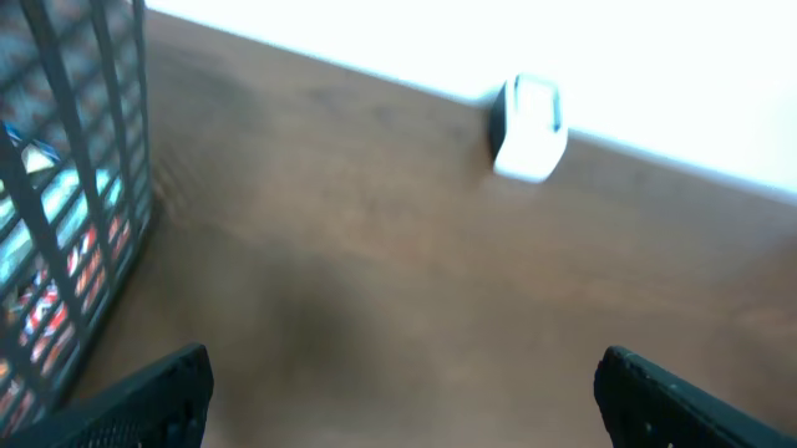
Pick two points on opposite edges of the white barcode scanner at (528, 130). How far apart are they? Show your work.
True size ≈ 14.4 cm
Edges: (528, 75), (528, 181)
Size in pixels = 181 − 75 = 106 px
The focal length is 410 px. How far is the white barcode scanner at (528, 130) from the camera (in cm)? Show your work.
Depth = focal length × true size / size in pixels = 410 × 14.4 / 106 = 55.7 cm
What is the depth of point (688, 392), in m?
0.07
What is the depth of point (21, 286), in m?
0.16
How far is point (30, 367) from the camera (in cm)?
18.9
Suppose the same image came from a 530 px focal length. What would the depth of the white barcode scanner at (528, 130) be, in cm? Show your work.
Depth = focal length × true size / size in pixels = 530 × 14.4 / 106 = 72.0 cm
